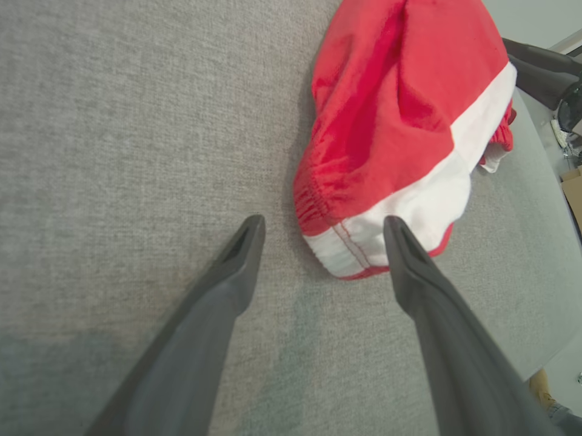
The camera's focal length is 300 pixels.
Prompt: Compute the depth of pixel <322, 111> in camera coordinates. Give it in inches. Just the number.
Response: 5.0

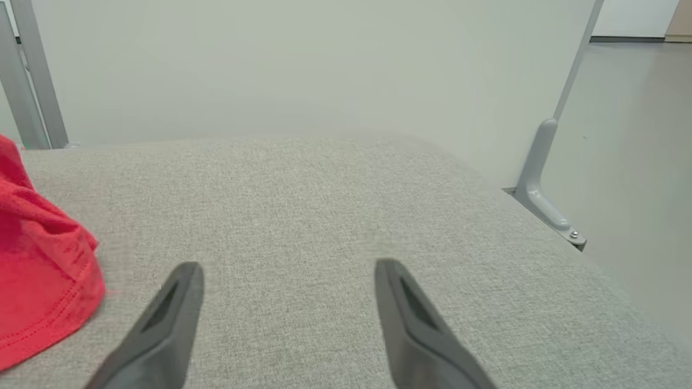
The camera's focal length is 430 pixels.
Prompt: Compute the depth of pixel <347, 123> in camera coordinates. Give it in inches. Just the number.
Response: 33.5

